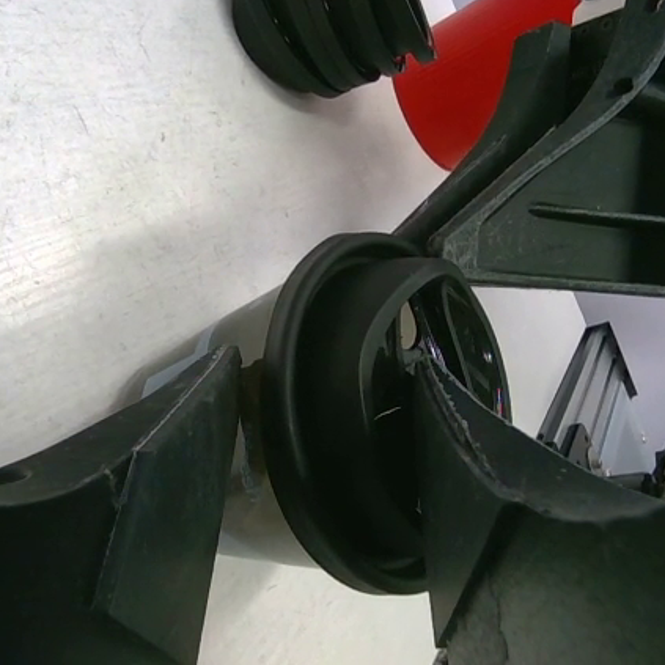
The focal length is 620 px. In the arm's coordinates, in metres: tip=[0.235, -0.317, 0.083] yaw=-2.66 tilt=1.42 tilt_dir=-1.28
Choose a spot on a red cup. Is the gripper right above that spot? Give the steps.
Red cup: pixel (448, 95)
Spot straight below the gripper: (321, 365)
Offset right in the picture ≈ 0.192 m
Offset up in the picture ≈ 0.262 m
Picture right, in the arm's axes = (cos(yaw), sin(yaw)) = (cos(-2.66), sin(-2.66)) = (-0.886, -0.463)
Picture up, in the arm's axes = (-sin(yaw), cos(yaw)) = (0.463, -0.886)
Move = offset right · picture right + offset up · picture up = 0.192 · (-0.886, -0.463) + 0.262 · (0.463, -0.886) = (-0.049, -0.321) m
Goal = tip + move = (0.235, -0.317) + (-0.049, -0.321) = (0.186, -0.638) m
Length of the move = √((-0.049)² + (-0.321)²) = 0.325 m
Lined up (within 0.02 m)? 0.325 ≥ 0.02, so no
